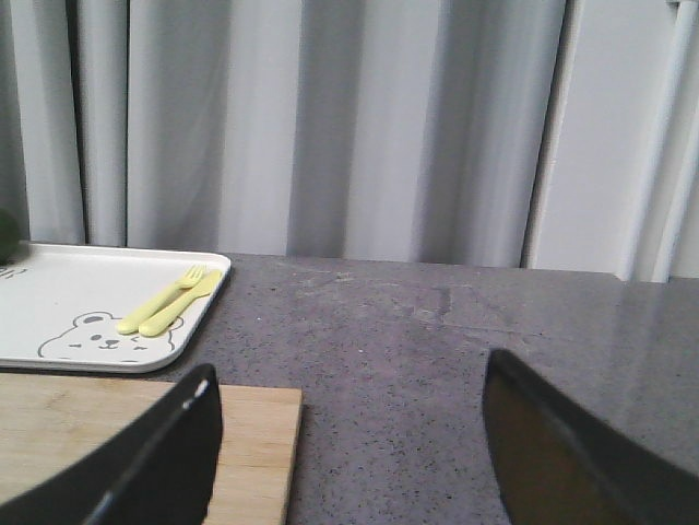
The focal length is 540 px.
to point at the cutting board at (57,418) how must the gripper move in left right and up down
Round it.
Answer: Left: 20 centimetres, then down: 17 centimetres
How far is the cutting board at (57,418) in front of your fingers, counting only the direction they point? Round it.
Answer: Approx. 21 centimetres
